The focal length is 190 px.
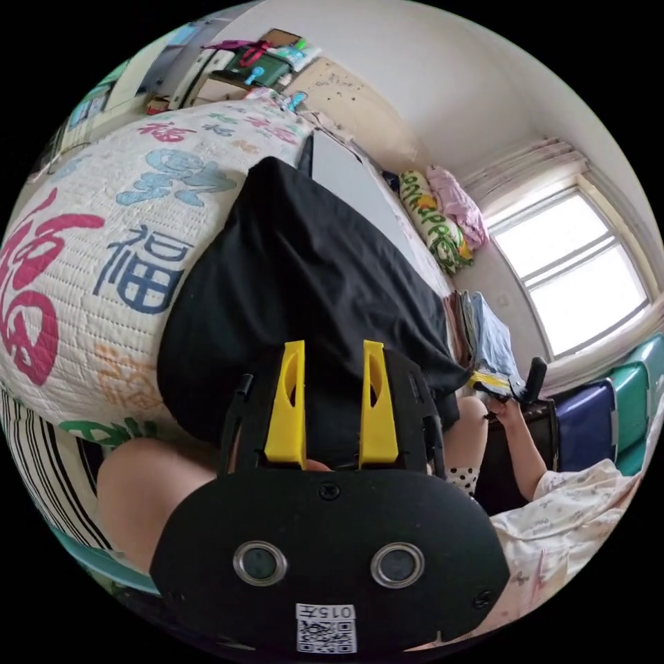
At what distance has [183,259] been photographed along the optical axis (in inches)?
6.54

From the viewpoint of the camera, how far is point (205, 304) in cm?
16.8

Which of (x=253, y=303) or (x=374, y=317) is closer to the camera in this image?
(x=253, y=303)

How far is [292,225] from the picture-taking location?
10.16 inches

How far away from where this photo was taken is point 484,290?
1.612 meters

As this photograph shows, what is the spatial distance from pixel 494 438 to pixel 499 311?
4.310 feet

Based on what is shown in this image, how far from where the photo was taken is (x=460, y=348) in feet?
2.696

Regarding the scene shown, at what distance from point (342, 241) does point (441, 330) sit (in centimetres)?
44.2

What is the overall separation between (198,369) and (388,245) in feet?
1.646

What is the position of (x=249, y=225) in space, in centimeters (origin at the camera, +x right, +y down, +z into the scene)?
(-11.7, -15.7, 22.9)

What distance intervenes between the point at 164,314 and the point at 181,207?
0.553ft

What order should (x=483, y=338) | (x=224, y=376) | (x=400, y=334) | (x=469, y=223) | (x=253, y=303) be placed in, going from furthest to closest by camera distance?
(x=469, y=223)
(x=483, y=338)
(x=400, y=334)
(x=253, y=303)
(x=224, y=376)

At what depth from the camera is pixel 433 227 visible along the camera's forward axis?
55.64 inches

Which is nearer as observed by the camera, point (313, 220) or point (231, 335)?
point (231, 335)

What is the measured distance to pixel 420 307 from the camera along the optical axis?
502 mm

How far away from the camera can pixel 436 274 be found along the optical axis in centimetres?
122.5

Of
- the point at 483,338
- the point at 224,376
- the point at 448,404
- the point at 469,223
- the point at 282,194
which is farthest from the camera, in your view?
the point at 469,223

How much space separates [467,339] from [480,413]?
1.350 feet

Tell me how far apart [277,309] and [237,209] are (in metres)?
0.171

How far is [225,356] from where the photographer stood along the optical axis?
170 millimetres

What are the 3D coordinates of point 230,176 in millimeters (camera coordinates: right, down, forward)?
(-193, -304, 256)

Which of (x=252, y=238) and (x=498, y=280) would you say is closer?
(x=252, y=238)

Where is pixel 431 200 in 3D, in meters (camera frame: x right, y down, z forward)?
(0.974, -1.370, 1.488)
